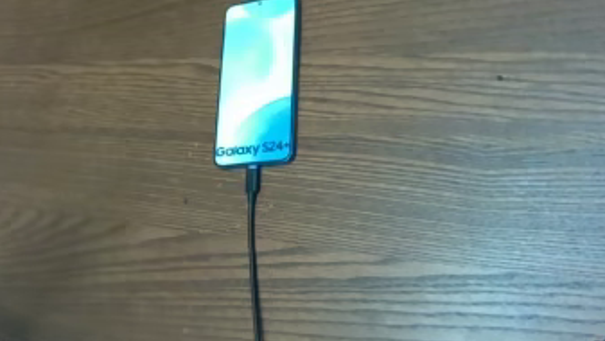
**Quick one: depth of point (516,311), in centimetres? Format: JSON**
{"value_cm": 39.3}

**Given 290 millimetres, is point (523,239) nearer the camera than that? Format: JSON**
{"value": false}

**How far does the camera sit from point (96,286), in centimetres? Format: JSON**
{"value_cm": 53.4}

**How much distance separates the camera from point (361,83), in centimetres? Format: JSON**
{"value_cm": 48.2}

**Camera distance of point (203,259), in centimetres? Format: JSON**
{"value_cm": 49.7}

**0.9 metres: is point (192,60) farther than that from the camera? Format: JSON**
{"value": false}

